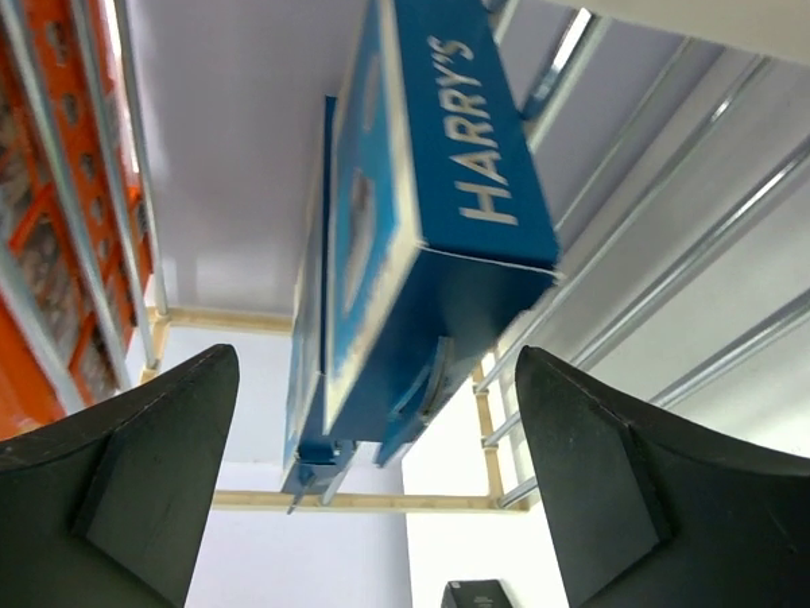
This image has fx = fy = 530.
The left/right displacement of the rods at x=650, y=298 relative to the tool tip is 0.183 m right.
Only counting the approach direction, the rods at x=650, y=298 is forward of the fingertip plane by 0.135 m.
